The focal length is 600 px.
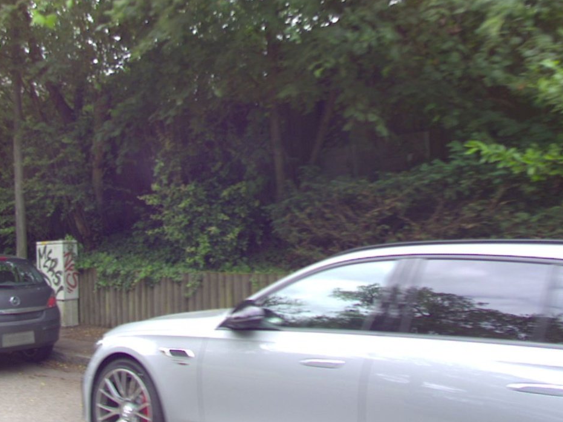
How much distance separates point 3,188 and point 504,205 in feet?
29.3

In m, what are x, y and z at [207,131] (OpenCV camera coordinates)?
(-1.13, -1.17, 9.14)

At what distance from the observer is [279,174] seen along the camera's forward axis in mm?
9248

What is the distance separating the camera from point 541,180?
6.19 meters

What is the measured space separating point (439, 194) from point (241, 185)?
316 centimetres

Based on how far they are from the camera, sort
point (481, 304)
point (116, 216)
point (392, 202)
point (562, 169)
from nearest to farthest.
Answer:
point (481, 304) < point (562, 169) < point (392, 202) < point (116, 216)

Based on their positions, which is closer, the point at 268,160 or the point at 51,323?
the point at 51,323

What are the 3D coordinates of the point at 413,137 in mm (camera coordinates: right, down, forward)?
(2108, -1156, 10345)

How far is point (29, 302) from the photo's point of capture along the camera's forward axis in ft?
22.5

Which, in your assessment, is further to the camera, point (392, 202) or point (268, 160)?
point (268, 160)

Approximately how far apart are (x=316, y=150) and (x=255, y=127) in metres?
2.05

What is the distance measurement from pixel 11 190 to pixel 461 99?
322 inches

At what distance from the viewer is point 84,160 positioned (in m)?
10.5

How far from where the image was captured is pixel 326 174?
904 cm

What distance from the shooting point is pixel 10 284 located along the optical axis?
22.2ft

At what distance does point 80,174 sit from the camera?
10.8 m

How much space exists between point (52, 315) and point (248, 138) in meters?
3.82

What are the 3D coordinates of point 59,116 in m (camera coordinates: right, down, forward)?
(-4.64, -1.95, 12.24)

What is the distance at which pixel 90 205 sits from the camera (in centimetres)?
1082

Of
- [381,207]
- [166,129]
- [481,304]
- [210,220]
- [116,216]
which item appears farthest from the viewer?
[116,216]

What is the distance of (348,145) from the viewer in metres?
9.96

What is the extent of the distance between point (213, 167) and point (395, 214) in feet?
10.0
